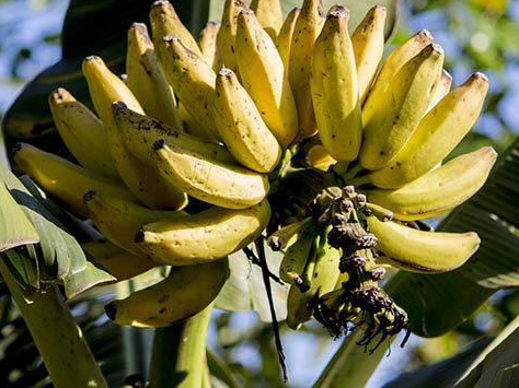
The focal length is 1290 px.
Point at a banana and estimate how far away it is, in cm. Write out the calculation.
Location: (336, 90)
Edges: (330, 13), (342, 160)
Size in pixels = sqrt((342 - 330)^2 + (160 - 13)^2) = 147 px
Physical size ≈ 12.6 cm
Depth = focal length * physical size / size in pixels = 1290 * 12.6 / 147 = 110.6 cm
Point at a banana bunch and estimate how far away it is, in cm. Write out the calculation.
Location: (250, 150)
Edges: (13, 153), (493, 163)
Size in pixels = sqrt((493 - 13)^2 + (163 - 153)^2) = 480 px
Physical size ≈ 41.6 cm
Depth = focal length * physical size / size in pixels = 1290 * 41.6 / 480 = 111.8 cm
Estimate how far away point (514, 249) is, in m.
1.386
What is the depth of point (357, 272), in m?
1.018
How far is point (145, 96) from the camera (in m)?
1.227
